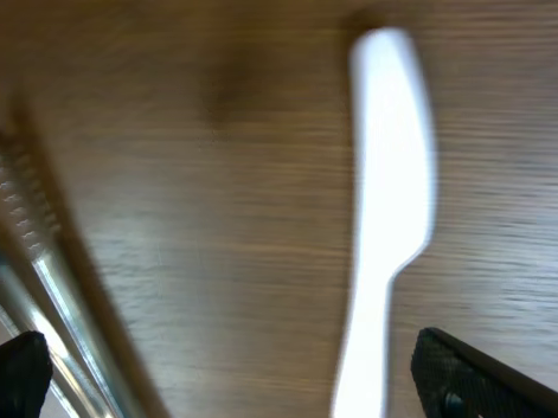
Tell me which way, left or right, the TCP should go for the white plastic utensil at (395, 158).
right
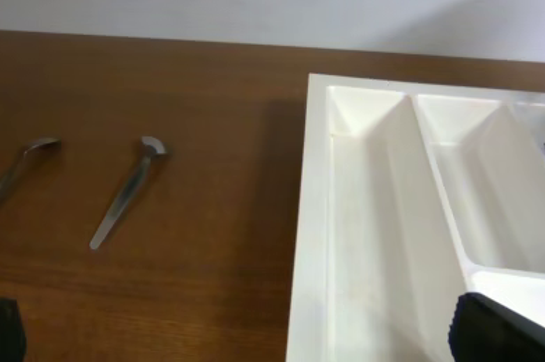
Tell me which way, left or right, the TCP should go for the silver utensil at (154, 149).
left
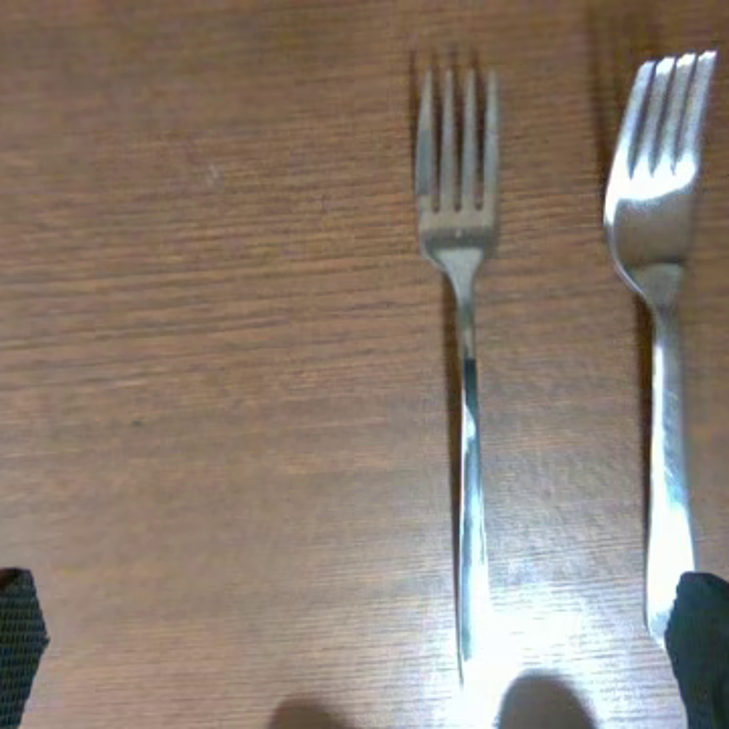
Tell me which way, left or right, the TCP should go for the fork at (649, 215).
right
